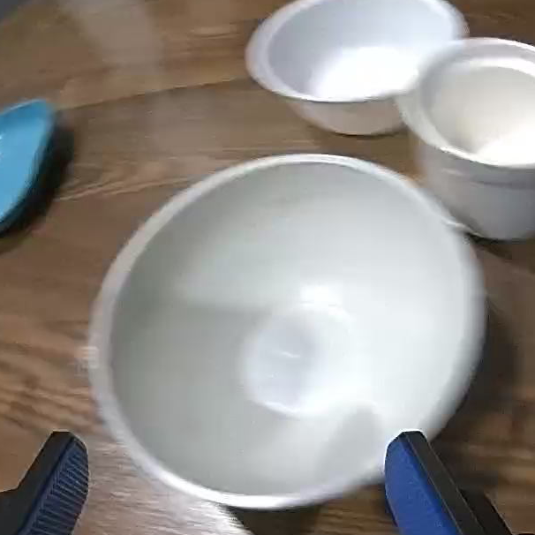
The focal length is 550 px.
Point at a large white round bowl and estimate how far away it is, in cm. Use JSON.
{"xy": [295, 312], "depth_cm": 25.3}
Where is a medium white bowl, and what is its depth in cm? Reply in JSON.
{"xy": [339, 54], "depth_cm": 31.9}
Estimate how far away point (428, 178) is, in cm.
22.2
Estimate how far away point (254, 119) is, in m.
0.339
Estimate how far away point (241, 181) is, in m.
0.230
